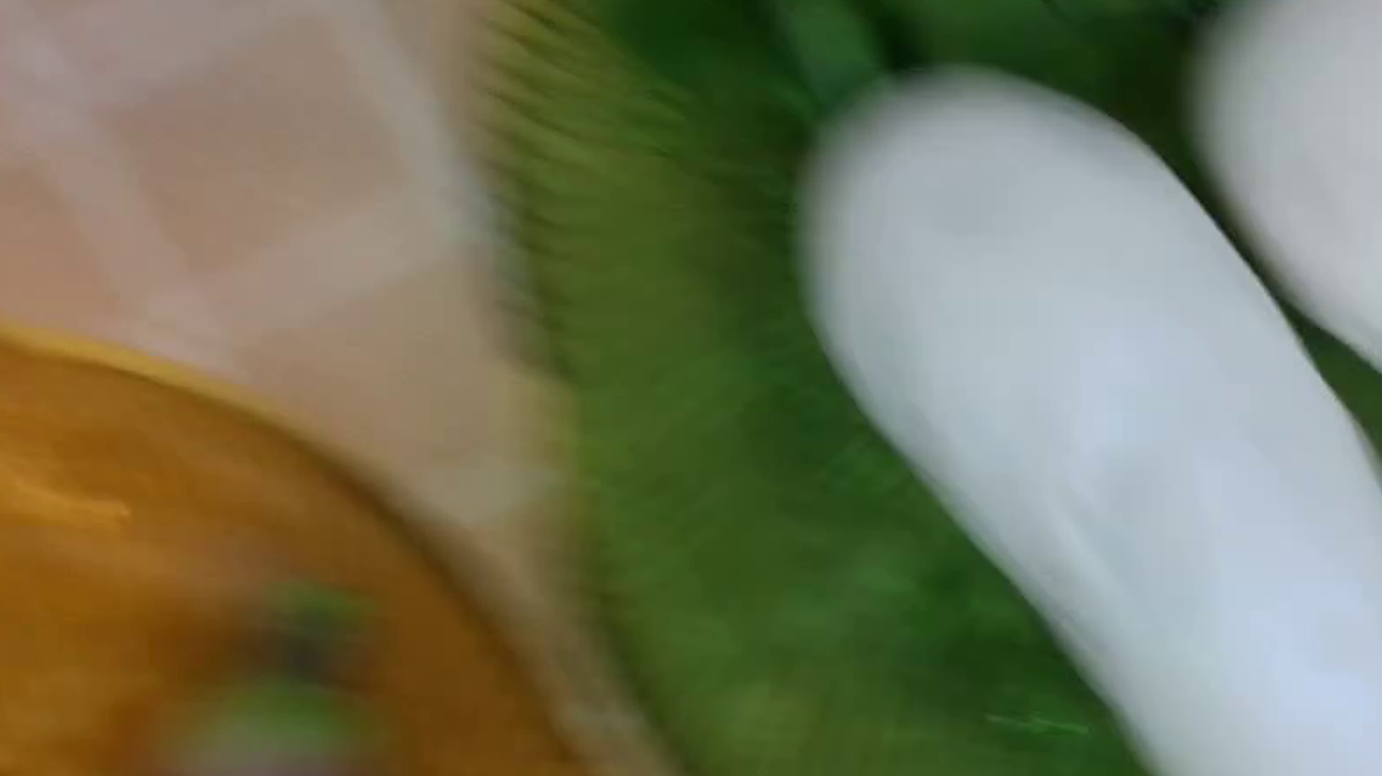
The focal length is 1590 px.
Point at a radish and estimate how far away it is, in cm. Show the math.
Location: (1066, 351)
Opposite edges: (1016, 583), (1303, 352)
Size in the image = sqrt((1303 - 1016)^2 + (583 - 352)^2) = 368 px
Real size: about 5.0 cm
Depth = focal length * real size / size in the image = 1590 * 5.0 / 368 = 21.6 cm
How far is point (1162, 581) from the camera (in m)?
0.220
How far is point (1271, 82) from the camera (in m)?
0.221
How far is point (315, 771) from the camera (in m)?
0.230
